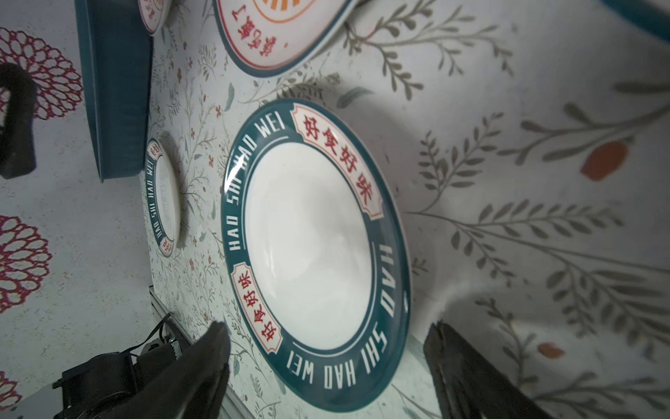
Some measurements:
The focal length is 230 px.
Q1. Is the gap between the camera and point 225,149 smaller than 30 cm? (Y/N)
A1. Y

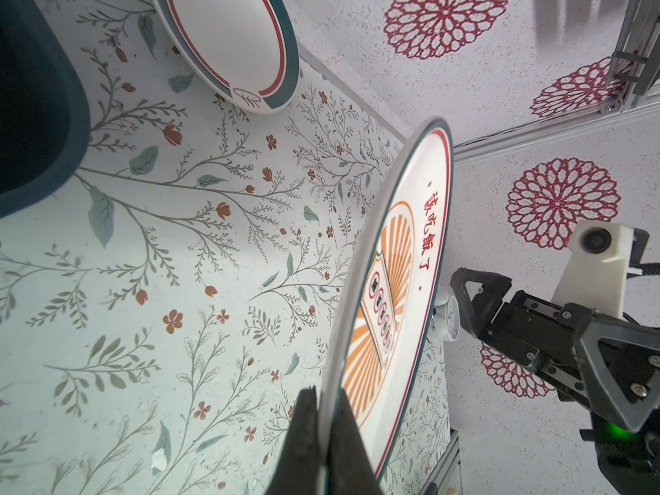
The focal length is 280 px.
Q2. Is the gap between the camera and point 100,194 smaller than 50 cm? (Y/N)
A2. Y

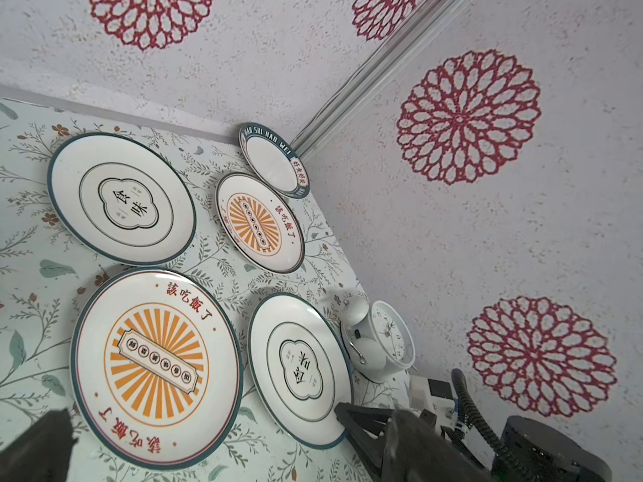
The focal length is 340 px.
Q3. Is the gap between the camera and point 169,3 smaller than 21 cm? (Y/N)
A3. N

